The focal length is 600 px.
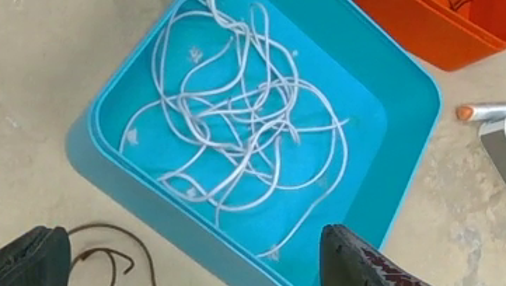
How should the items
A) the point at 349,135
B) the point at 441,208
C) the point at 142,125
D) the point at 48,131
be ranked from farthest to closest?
1. the point at 441,208
2. the point at 349,135
3. the point at 142,125
4. the point at 48,131

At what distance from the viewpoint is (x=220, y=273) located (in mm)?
363

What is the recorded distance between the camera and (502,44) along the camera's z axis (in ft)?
1.509

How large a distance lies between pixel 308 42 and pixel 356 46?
36 millimetres

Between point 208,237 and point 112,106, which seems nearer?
point 208,237

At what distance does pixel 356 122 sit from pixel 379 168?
1.59 inches

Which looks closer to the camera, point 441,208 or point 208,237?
point 208,237

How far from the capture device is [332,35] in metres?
0.430

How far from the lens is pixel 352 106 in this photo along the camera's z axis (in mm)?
450

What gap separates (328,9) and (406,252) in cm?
18.5

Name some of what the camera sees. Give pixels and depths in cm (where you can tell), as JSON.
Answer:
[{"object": "white cables", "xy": [237, 111]}, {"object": "small orange pen", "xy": [503, 110], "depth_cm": 51.5}]

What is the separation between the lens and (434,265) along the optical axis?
0.457 meters

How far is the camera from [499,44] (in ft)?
1.511

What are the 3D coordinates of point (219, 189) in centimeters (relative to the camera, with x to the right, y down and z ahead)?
(-2.2, 3.0, 38.2)

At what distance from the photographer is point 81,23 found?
36.4 centimetres

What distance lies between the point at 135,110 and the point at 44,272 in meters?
0.247

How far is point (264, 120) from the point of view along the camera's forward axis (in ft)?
1.293

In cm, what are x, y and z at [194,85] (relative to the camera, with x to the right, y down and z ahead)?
(-3.9, -3.7, 38.9)
